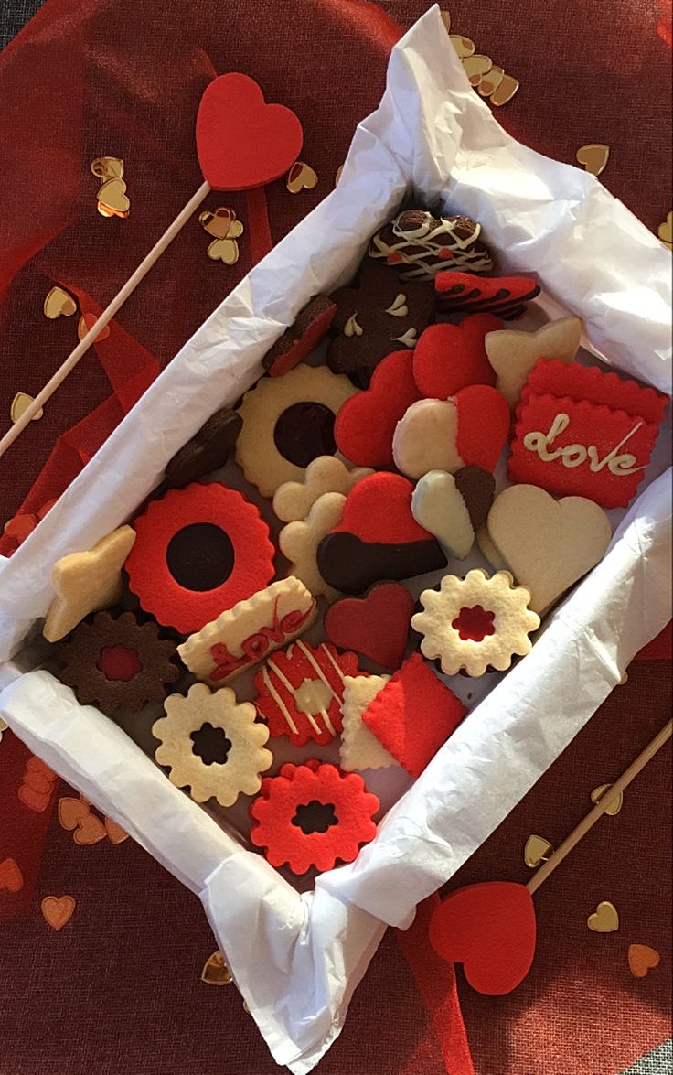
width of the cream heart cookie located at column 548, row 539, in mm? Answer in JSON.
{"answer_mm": 44}
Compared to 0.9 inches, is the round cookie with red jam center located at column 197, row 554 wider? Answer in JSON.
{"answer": true}
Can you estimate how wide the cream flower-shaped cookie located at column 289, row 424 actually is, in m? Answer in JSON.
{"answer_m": 0.052}
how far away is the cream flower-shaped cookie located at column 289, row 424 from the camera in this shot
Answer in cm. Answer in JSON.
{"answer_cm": 54.6}
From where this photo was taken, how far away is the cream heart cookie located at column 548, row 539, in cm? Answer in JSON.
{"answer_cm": 53.4}
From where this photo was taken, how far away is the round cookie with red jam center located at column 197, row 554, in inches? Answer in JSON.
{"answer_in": 21.1}
